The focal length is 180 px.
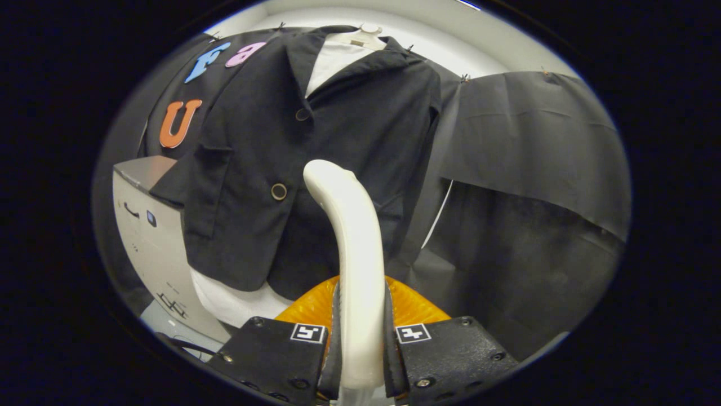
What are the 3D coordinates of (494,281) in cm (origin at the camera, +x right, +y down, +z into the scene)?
(45.9, 31.1, 46.2)

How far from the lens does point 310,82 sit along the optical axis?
21.1cm

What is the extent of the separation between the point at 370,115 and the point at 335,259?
0.833 ft

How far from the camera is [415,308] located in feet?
0.29

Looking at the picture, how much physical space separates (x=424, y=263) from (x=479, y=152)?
636 mm

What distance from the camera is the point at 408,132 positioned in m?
0.27

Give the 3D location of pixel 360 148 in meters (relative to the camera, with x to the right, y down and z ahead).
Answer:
(-0.007, -0.092, 0.245)

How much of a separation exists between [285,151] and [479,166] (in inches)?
25.77

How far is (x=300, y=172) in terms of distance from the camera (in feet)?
0.74

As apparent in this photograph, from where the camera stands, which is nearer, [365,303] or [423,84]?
[365,303]

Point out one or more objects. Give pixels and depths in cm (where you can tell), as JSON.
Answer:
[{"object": "round button", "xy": [277, 192], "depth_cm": 22.2}, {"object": "garment steamer", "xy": [352, 242], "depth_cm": 11.3}, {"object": "white shirt hem", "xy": [236, 301], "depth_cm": 22.0}, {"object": "dark cable", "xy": [186, 344]}, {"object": "dark jacket", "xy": [315, 141], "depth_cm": 22.6}]

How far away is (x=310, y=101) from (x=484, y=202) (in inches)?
27.73

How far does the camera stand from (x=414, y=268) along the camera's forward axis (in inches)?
34.09

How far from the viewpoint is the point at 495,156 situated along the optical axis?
0.51 m

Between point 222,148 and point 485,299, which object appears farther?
point 485,299

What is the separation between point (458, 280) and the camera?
631mm

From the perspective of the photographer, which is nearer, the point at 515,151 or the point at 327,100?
the point at 327,100

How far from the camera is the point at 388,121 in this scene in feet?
0.82
